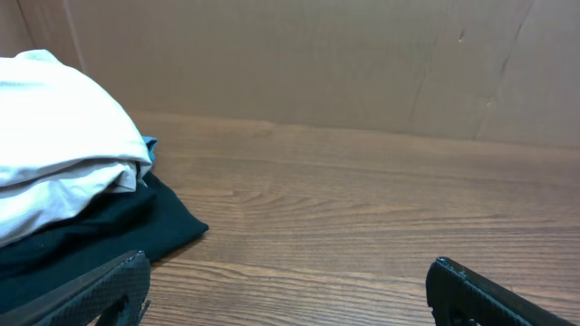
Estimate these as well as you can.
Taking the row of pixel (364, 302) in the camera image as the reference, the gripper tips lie above it.
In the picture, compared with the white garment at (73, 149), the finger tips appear lower.
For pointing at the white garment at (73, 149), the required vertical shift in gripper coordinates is down.
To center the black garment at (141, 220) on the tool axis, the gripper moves 149 millimeters to the left and 107 millimeters down.
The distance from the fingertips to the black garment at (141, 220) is 247 millimeters.
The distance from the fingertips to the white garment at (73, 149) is 234 millimeters.
